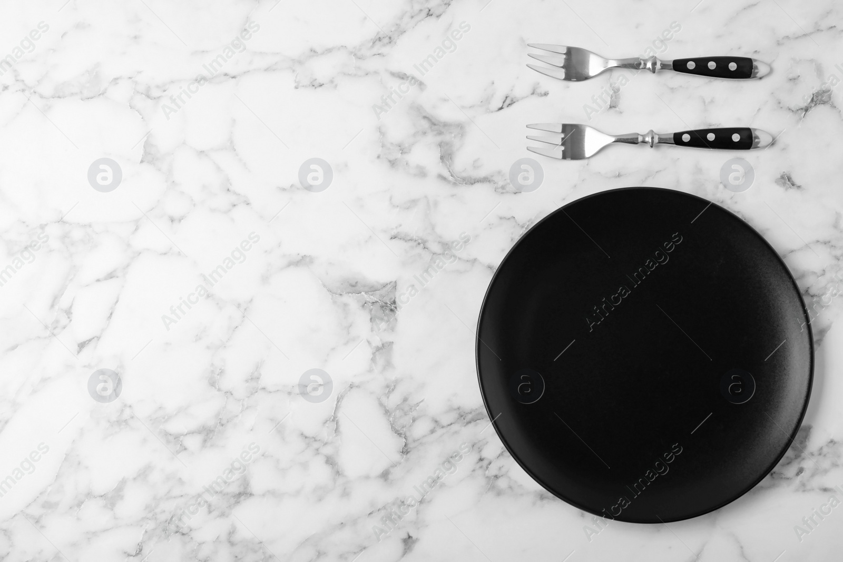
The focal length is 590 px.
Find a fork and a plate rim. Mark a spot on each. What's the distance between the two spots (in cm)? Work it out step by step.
Fork: at (598, 63), depth ~ 41.0 cm
Plate rim: at (621, 516), depth ~ 38.6 cm
Gap across the image ~ 30.5 cm
Depth gap = 41.0 - 38.6 = 2.4 cm
Straight-line distance = sqrt(gap across the image**2 + depth gap**2) = sqrt(30.5**2 + 2.4**2) = 30.6 cm
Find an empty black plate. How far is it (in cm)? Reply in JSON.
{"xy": [646, 354], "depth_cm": 39.9}
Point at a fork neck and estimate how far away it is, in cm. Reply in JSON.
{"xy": [646, 138], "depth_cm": 40.4}
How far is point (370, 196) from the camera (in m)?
0.426
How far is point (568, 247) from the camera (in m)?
0.400
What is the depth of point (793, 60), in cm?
40.8
